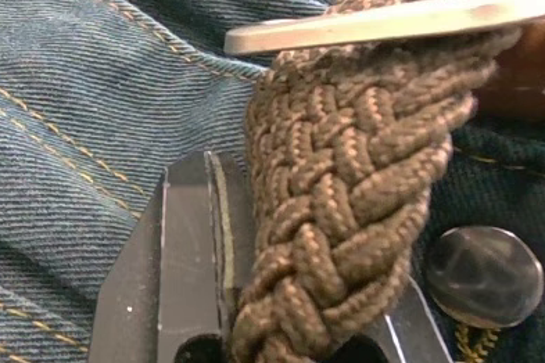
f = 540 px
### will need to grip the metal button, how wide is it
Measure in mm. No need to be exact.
Roughly 19 mm

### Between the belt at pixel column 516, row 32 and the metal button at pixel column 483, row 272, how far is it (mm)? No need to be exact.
Roughly 44 mm

